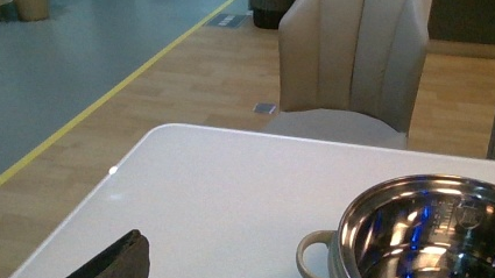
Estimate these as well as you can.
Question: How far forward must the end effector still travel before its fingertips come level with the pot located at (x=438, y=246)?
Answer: Roughly 12.5in.

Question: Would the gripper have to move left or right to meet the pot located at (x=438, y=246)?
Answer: Should be right.

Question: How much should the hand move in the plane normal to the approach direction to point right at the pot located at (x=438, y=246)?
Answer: Move the gripper 5.9in right and 10.8in down.

